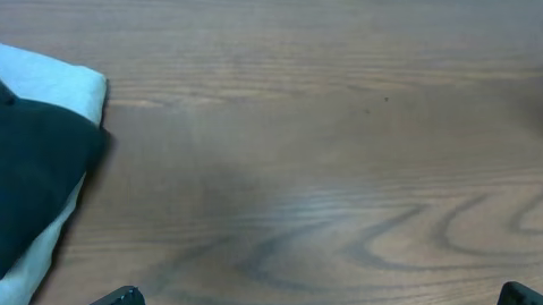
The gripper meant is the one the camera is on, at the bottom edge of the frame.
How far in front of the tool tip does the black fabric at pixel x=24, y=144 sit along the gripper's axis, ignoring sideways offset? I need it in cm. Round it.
Depth-wise, along the approach, the black fabric at pixel x=24, y=144 lies in front of the fingers by 22 cm.
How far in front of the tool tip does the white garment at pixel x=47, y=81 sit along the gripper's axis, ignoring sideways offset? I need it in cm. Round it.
Depth-wise, along the approach, the white garment at pixel x=47, y=81 lies in front of the fingers by 31 cm.
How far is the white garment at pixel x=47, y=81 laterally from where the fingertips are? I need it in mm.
The side-to-side move that centers the gripper on the white garment at pixel x=47, y=81 is 275 mm left.
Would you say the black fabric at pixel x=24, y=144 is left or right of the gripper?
Measured against the claw, the black fabric at pixel x=24, y=144 lies left.
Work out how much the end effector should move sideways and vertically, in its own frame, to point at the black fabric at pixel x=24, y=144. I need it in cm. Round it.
In the end effector's frame, pointing the fingers straight at the black fabric at pixel x=24, y=144 calls for a shift of 25 cm left and 4 cm down.
